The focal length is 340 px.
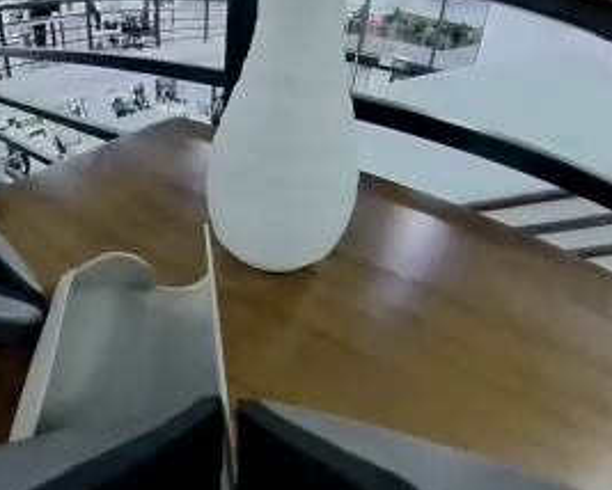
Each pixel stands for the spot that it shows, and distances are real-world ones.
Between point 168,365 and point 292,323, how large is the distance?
0.259 feet

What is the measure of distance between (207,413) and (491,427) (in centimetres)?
16.5

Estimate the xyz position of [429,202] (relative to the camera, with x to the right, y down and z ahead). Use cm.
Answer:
(13.1, -4.4, 36.7)

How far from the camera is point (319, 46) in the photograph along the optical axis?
0.165 meters

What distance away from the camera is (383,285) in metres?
0.255

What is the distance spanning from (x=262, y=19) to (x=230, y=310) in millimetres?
171

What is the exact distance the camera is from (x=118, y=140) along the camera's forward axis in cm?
38.1

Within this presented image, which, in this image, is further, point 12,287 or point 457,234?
point 457,234

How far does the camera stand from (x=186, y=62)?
20.73 inches

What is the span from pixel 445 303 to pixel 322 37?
193mm

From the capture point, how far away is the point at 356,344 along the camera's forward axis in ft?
0.684

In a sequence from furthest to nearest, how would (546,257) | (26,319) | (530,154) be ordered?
1. (530,154)
2. (546,257)
3. (26,319)

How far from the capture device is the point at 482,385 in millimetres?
198

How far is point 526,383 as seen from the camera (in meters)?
0.204

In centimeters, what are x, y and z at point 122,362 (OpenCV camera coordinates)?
(-9.5, 6.4, 16.1)

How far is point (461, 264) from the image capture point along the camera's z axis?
0.291 meters

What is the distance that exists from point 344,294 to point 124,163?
27.5cm

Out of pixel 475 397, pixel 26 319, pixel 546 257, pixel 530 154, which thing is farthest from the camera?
pixel 530 154

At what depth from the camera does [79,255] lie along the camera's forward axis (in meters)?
0.221

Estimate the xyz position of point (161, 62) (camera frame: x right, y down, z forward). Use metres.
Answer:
(-0.249, -0.333, 0.541)

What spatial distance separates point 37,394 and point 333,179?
0.194 metres

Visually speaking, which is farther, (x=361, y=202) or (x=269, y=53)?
(x=361, y=202)
